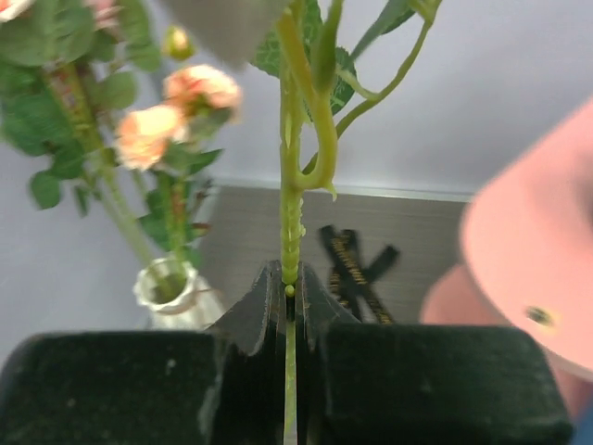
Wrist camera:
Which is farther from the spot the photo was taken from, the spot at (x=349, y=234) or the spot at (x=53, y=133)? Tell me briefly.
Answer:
That's the spot at (x=349, y=234).
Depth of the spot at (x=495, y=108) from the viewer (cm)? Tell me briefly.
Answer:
The camera is 61.7 cm from the spot at (x=495, y=108).
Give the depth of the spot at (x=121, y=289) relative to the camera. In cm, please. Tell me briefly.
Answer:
61.9 cm or so.
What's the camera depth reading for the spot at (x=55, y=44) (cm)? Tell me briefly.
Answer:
Roughly 25.0 cm.
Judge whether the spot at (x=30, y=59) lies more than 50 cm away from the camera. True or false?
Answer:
False.
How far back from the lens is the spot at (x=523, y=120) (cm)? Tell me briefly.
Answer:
Roughly 62.7 cm.
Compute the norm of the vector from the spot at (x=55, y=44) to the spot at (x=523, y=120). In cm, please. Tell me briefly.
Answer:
~67.8 cm
